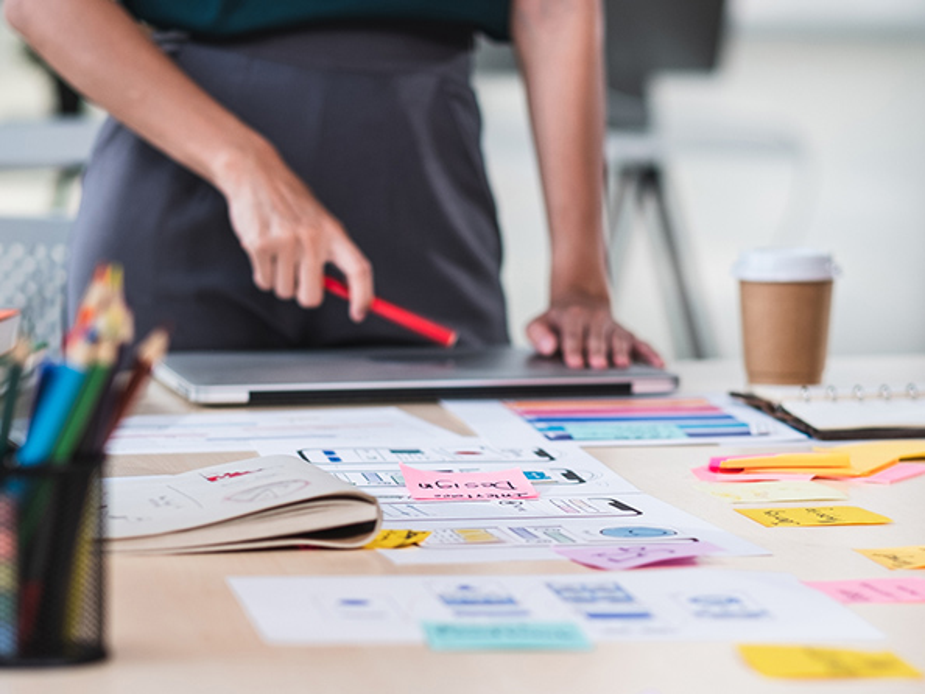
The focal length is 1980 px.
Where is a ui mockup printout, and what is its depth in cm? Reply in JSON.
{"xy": [547, 601], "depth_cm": 89.9}
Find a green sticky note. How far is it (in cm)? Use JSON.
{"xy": [505, 637], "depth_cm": 84.8}
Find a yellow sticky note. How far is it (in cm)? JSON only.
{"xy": [824, 663], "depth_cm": 83.0}
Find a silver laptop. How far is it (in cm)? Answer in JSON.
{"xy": [393, 375], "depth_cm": 151.5}
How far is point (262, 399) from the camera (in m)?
1.46
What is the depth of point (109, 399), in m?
0.78
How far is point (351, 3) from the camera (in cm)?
178.0
